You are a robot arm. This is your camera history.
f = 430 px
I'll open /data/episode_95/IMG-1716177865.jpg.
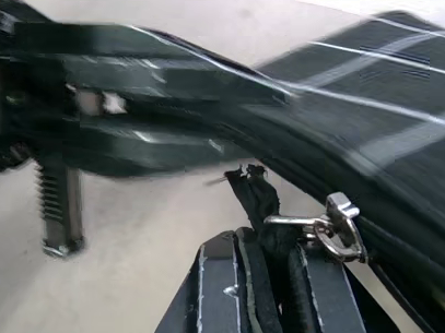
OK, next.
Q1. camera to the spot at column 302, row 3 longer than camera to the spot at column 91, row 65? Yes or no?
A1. yes

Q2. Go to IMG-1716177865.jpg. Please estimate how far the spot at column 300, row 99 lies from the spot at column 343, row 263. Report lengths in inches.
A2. 1.6 inches

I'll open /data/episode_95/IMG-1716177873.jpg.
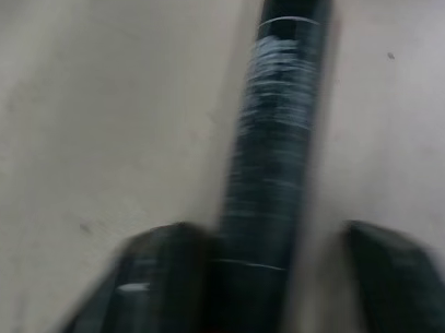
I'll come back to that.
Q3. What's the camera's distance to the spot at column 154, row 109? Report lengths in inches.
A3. 4.5 inches

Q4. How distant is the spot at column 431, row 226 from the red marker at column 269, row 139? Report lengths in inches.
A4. 1.7 inches

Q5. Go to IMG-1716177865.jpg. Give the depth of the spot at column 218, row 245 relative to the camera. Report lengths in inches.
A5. 3.2 inches

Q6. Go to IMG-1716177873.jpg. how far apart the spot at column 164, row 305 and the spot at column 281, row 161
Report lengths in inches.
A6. 1.6 inches

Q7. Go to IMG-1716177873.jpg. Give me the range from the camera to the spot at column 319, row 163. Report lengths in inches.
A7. 4.2 inches

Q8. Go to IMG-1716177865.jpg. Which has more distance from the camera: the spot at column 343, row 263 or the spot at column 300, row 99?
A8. the spot at column 300, row 99

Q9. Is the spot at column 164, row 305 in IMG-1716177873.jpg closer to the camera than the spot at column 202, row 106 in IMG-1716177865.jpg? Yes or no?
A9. yes

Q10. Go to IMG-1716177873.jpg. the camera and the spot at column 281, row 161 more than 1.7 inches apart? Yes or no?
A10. yes

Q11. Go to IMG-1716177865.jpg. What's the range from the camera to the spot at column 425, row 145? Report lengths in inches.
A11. 3.7 inches

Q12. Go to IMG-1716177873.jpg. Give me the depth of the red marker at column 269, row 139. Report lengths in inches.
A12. 3.7 inches

